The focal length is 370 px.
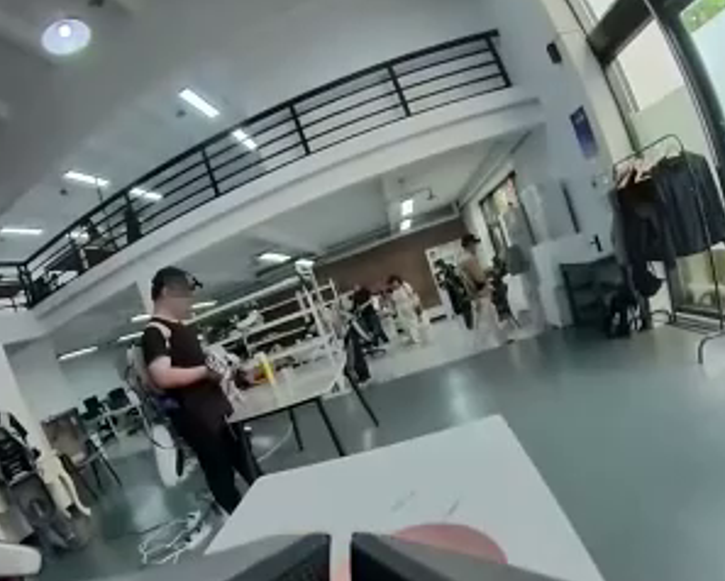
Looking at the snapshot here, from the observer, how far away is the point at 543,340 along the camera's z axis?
402.5 centimetres

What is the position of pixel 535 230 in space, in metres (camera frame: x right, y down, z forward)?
(2.198, -0.808, 4.547)

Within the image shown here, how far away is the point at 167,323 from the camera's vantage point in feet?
6.65

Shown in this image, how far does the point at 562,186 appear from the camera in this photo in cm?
412.5

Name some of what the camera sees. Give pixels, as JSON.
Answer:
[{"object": "plate", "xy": [433, 535]}]

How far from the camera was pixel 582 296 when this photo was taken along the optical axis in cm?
386.1

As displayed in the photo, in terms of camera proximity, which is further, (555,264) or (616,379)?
(555,264)

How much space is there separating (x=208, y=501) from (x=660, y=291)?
180.16 inches

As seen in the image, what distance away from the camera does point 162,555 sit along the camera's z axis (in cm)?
196.6

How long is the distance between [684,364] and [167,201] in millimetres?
6074

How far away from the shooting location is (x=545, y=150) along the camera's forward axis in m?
4.26

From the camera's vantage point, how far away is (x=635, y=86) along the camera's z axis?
274.1 cm

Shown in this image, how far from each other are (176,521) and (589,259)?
4.74 meters

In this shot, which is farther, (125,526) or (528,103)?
(528,103)

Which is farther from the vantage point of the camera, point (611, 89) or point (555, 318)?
point (555, 318)

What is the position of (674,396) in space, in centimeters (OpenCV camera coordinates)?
(195.4, 57.4, 184.5)

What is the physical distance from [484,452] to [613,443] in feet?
5.16

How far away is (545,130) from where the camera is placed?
408.0 centimetres
